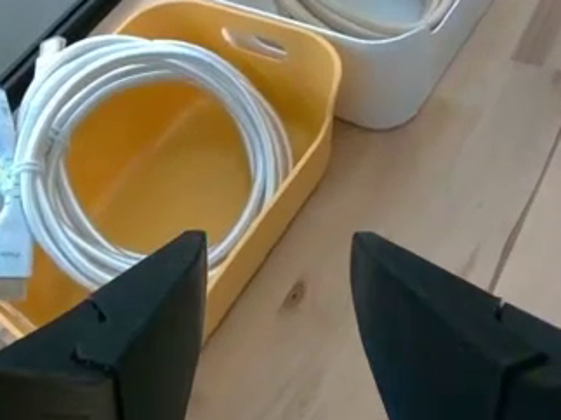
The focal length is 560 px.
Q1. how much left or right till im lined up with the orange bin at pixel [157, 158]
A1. 0.049 meters left

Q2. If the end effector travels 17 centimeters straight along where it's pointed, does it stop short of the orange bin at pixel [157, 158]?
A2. yep

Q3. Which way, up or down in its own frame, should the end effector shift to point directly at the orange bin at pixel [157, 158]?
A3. down

